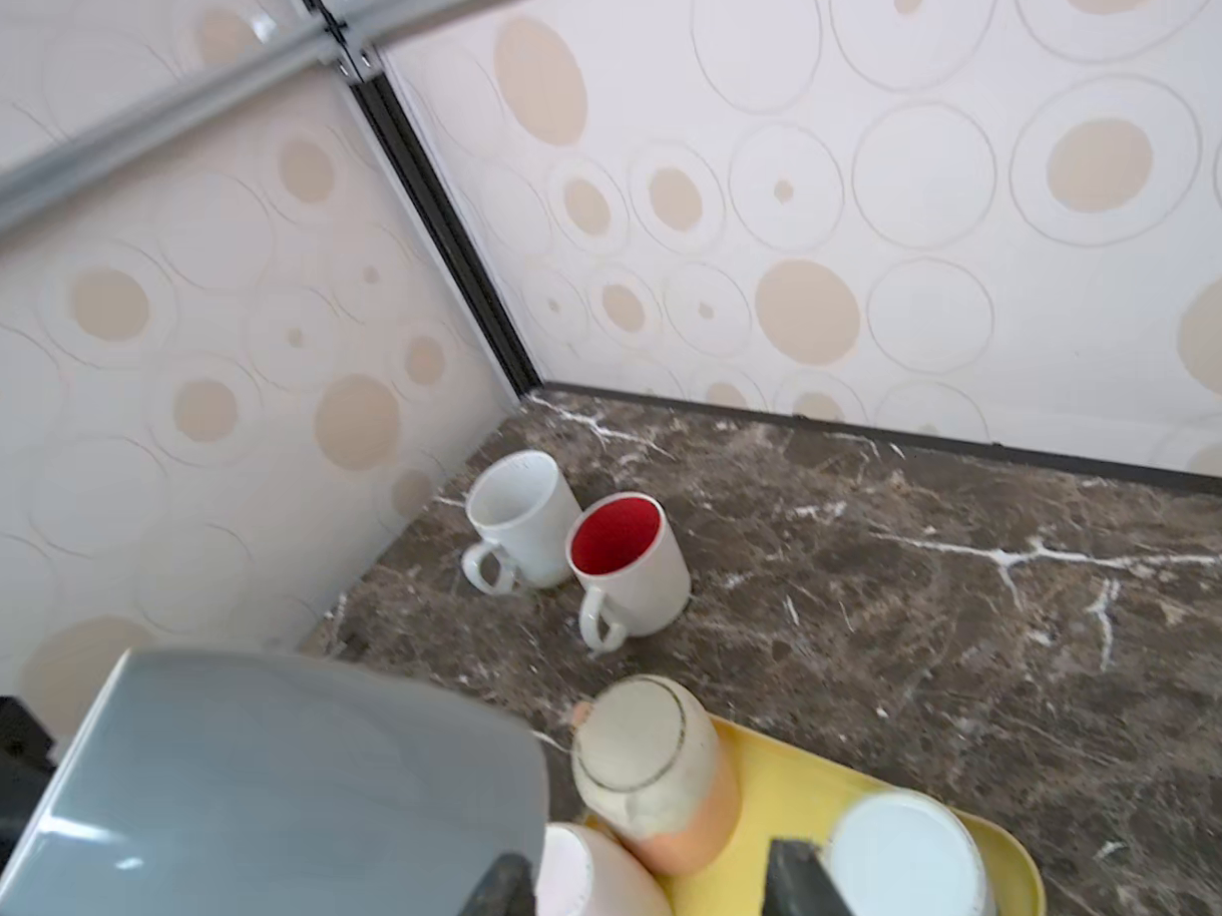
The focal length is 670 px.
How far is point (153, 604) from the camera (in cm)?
65.4
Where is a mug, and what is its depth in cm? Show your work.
Pixel: (617, 533)
Edge pixels: (583, 584), (678, 548)
Size in pixels = √((678 − 583)² + (584 − 548)²) = 102 px
True size ≈ 8.0 cm
Depth = focal length × true size / size in pixels = 670 × 8.0 / 102 = 52.5 cm
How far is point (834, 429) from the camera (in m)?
0.67
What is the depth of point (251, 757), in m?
0.15
